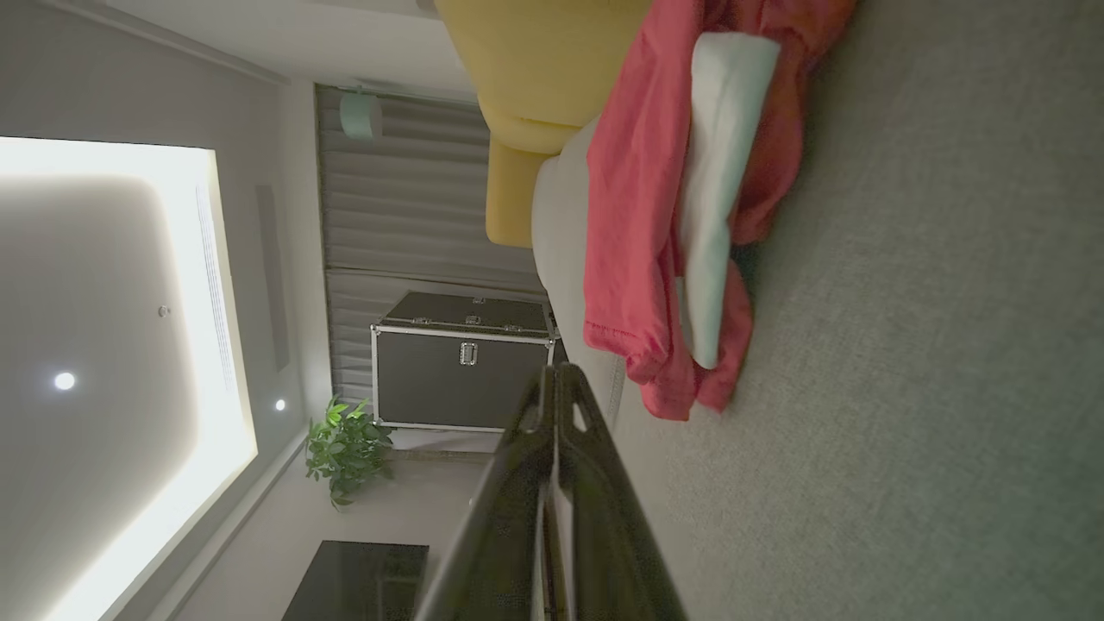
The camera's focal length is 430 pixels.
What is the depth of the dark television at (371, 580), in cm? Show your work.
Real size ≈ 70.4 cm
Opposite edges: (302, 580), (421, 580)
Apparent size = 421 - 302 = 119 px
Distance from the camera = focal length · real size / apparent size = 430 · 70.4 / 119 = 254.4 cm
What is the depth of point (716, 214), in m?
0.175
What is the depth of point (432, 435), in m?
4.166
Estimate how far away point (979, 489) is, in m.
0.105
